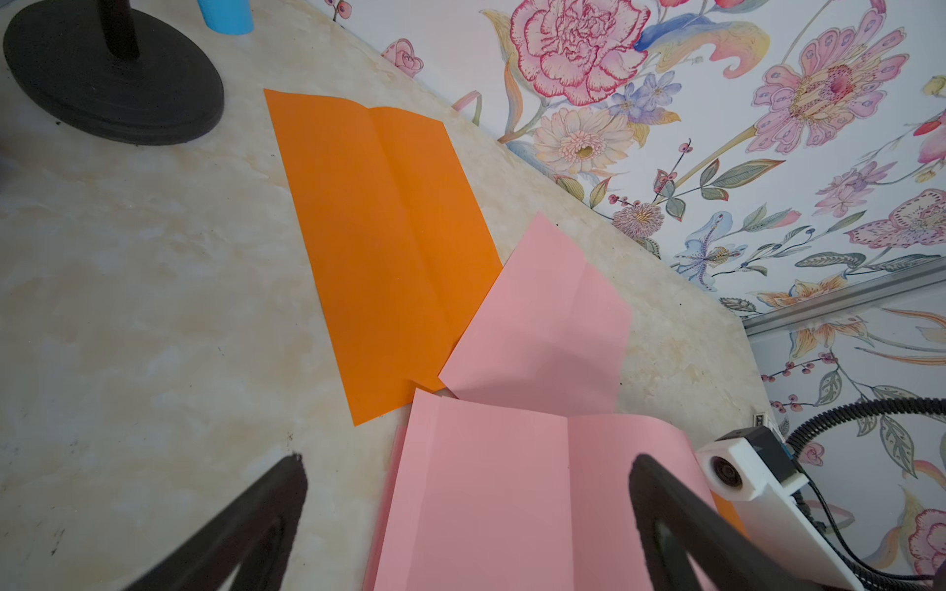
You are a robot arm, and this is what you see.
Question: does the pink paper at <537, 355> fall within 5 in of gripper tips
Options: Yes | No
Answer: No

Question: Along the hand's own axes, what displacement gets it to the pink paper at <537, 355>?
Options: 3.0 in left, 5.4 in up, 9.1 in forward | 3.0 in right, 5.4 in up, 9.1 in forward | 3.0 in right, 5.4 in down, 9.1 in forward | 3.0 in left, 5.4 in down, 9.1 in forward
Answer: 3.0 in right, 5.4 in down, 9.1 in forward

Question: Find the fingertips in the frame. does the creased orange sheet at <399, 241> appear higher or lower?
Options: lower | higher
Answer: higher

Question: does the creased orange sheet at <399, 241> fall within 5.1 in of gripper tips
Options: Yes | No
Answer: No

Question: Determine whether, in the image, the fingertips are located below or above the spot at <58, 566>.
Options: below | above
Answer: above

